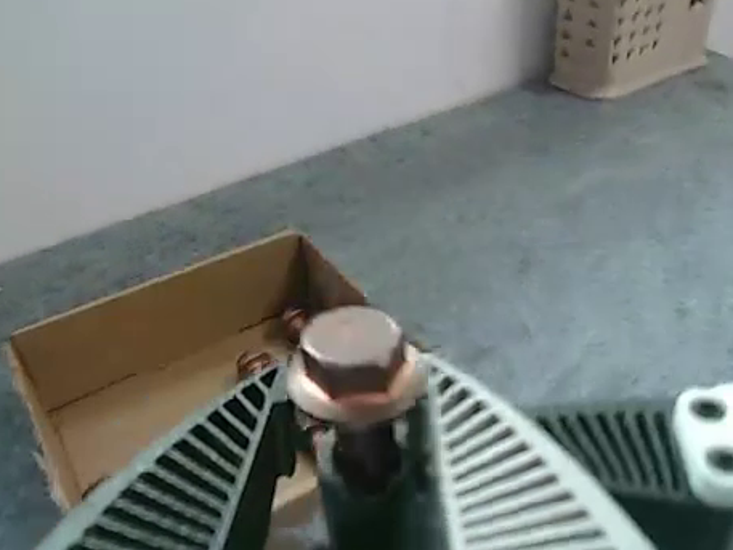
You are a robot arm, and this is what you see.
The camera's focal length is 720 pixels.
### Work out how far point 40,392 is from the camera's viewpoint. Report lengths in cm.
39.6 cm.

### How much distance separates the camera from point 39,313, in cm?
48.2 cm.

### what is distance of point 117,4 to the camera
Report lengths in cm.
49.2 cm.

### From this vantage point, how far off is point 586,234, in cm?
51.1 cm.

